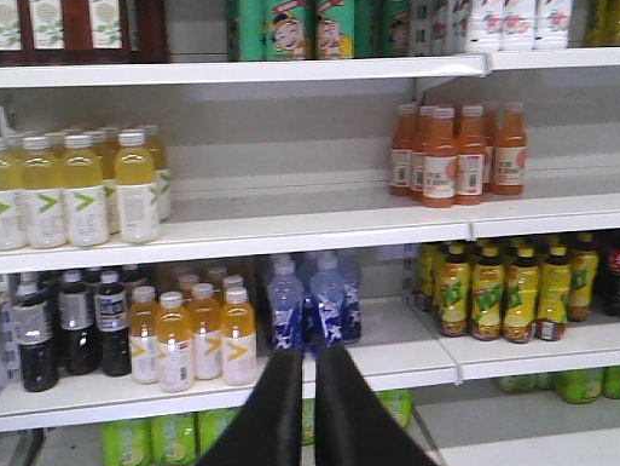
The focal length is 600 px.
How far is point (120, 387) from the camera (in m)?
1.00
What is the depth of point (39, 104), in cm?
119.0
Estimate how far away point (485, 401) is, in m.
1.32
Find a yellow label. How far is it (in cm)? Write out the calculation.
Pixel: (554, 293)
Edge pixels: (551, 320), (557, 265)
Size in the image = sqrt((557 - 551)^2 + (320 - 265)^2) = 55 px
True size: about 12.0 cm
Depth = focal length * true size / size in the image = 600 * 12.0 / 55 = 130.9 cm
